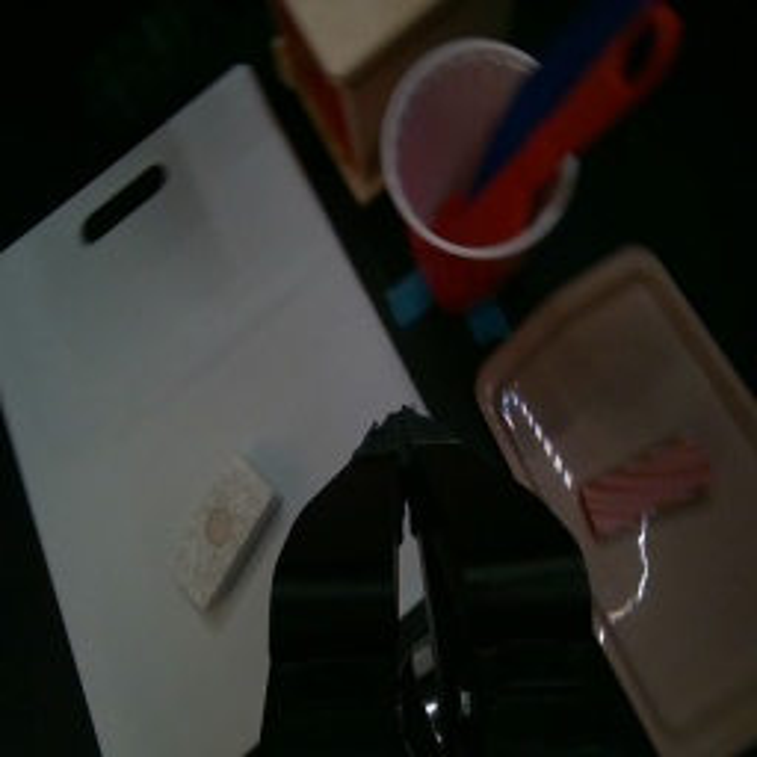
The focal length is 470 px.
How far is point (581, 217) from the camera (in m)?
0.349
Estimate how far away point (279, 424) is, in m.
0.335
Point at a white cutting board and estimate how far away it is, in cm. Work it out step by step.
Location: (226, 317)
Opposite edges: (24, 473), (399, 364)
Apparent span = √((399 − 24)² + (473 − 364)²) = 391 px
Physical span ≈ 29.0 cm
Distance = focal length × physical span ÷ apparent span = 470 × 29.0 ÷ 391 = 34.9 cm
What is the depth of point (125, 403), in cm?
35.2
